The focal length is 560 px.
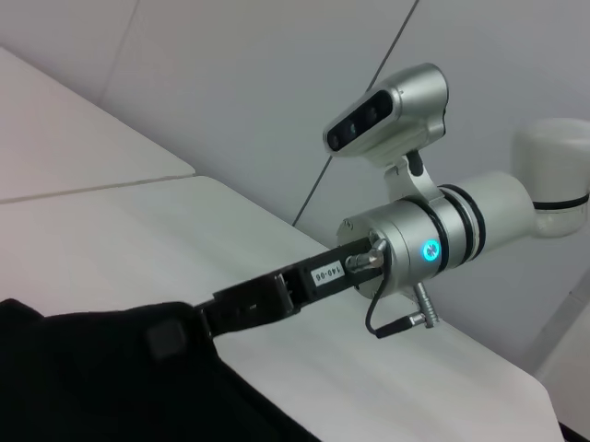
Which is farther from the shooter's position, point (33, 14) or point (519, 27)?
point (33, 14)

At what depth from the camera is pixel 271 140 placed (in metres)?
0.836

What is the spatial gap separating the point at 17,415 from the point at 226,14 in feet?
2.171

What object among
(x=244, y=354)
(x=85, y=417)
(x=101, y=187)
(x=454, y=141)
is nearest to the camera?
(x=85, y=417)

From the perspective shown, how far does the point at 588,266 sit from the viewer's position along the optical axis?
0.752 metres

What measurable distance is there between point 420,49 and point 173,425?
0.602 m

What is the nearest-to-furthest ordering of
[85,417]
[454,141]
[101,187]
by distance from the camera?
1. [85,417]
2. [101,187]
3. [454,141]

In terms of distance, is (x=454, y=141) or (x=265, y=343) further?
(x=454, y=141)

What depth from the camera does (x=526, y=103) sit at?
0.732 m

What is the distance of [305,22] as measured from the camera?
785 mm

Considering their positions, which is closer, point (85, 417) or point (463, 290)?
point (85, 417)

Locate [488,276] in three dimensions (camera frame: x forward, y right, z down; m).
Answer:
(0.790, 0.278, 0.074)

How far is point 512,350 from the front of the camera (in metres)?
0.801

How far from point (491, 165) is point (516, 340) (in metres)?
0.250

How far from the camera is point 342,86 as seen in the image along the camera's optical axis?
0.790 meters

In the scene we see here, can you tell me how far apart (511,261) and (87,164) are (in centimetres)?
56.6

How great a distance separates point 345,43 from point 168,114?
29.2 centimetres

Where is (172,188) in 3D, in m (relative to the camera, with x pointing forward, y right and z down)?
(0.728, -0.150, -0.046)

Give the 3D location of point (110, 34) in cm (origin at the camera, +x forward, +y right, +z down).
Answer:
(86.7, -27.3, -29.0)

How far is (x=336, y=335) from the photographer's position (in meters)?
0.572

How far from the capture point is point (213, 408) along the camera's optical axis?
35.2 cm

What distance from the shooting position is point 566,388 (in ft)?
6.219

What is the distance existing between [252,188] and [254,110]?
118 millimetres
